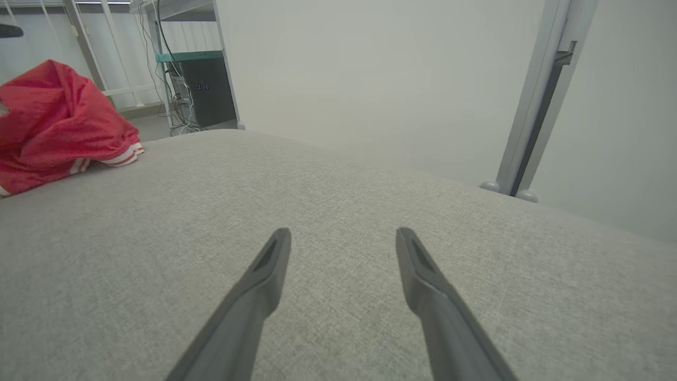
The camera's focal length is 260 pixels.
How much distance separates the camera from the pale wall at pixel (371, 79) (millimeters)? 636
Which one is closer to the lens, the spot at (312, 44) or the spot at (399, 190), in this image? spot at (399, 190)
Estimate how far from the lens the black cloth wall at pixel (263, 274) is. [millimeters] Not in view.
